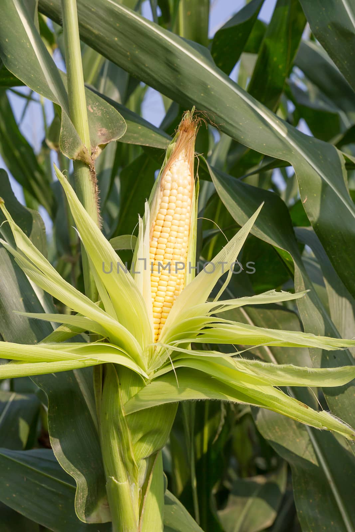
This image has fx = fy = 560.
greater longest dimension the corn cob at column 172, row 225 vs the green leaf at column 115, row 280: the corn cob
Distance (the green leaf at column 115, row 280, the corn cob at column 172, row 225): 3 inches
